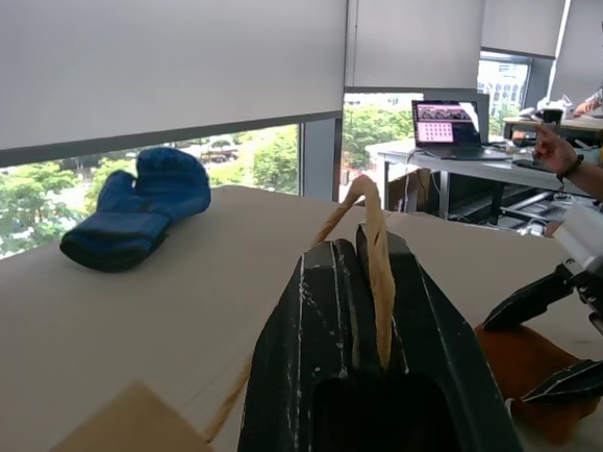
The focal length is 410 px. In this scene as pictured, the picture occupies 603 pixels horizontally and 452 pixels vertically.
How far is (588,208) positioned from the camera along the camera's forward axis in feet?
0.885

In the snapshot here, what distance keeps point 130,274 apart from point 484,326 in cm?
42.9

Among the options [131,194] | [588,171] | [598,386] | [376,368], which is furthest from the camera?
[588,171]

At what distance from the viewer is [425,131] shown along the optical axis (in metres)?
1.469

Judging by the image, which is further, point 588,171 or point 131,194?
point 588,171

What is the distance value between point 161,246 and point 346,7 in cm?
107.9

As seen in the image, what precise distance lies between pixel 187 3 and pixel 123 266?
609 mm

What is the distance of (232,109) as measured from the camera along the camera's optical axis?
103.3cm

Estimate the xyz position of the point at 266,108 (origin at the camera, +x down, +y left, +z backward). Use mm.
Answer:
(-324, 97, -1131)

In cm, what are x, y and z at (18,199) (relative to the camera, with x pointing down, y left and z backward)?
(-6.1, 65.1, -94.7)

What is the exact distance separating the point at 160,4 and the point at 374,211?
0.925m

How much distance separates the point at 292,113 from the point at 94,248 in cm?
78.9

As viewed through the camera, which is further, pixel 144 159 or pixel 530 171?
pixel 530 171

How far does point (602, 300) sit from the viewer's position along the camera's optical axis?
0.846ft

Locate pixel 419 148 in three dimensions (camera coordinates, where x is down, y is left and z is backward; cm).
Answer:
(-28.3, -42.7, -147.9)

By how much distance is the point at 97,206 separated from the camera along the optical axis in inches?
26.71

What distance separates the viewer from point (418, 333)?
0.061 m

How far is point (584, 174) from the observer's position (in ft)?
3.072

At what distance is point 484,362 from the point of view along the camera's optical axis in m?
0.060

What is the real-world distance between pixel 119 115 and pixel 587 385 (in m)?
0.841

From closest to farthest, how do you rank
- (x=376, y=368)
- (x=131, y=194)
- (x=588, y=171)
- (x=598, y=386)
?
(x=376, y=368) < (x=598, y=386) < (x=131, y=194) < (x=588, y=171)

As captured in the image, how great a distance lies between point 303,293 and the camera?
0.069m

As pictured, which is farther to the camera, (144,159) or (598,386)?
(144,159)
